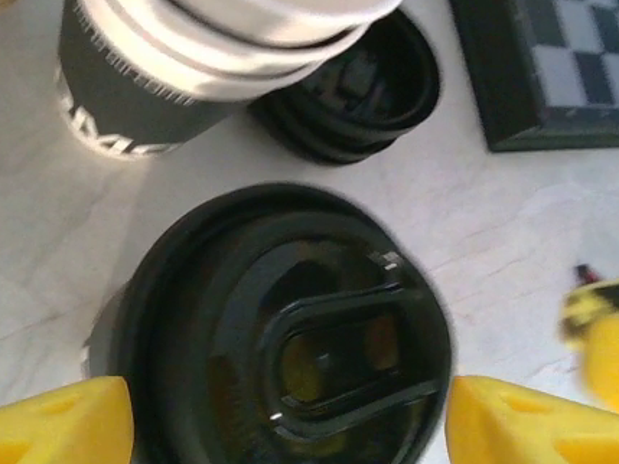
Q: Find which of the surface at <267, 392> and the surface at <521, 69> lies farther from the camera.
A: surface at <521, 69>
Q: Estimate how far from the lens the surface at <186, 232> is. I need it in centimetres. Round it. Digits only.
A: 13
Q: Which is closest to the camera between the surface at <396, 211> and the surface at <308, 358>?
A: surface at <308, 358>
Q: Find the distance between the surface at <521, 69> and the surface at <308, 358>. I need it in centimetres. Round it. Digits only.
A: 29
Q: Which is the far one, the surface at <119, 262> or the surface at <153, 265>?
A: surface at <119, 262>
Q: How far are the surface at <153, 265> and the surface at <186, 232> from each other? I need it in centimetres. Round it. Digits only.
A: 1
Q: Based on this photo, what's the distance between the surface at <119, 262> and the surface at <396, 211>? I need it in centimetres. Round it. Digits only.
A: 16
